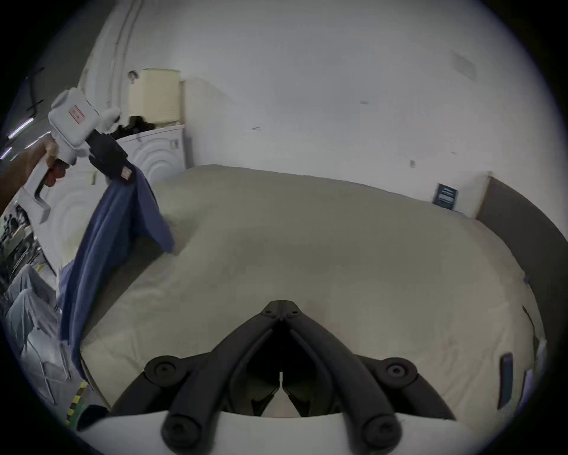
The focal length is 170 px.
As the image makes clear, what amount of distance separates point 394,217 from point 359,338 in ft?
1.559

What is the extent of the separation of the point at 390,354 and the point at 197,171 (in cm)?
123.0

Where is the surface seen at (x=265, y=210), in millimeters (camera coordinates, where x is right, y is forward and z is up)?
(-59, 521, 55)

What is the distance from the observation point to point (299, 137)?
0.894 m

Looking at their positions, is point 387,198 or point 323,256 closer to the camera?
point 323,256

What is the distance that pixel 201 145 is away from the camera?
1142 millimetres

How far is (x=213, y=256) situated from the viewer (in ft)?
1.117

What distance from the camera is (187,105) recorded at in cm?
98.4

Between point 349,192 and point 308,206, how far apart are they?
0.289 m

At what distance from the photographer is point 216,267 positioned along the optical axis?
1.033ft

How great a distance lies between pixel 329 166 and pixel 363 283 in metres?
0.798

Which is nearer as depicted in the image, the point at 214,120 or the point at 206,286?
the point at 206,286

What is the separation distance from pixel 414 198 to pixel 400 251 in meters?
0.627

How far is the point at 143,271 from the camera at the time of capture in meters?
0.281

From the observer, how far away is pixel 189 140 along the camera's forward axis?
115.6 centimetres

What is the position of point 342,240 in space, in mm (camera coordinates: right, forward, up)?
(145, 401, -32)

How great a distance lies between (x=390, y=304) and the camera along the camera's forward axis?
0.245 meters

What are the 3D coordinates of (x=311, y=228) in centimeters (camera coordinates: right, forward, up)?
(7.4, 44.4, -0.2)

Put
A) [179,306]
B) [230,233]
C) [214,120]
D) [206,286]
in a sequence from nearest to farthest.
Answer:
[179,306]
[206,286]
[230,233]
[214,120]

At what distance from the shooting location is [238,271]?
1.016 feet

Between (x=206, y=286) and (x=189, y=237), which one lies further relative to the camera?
(x=189, y=237)

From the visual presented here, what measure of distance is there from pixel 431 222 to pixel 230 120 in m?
1.287

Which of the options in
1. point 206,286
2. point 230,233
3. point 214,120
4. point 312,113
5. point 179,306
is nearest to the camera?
point 179,306
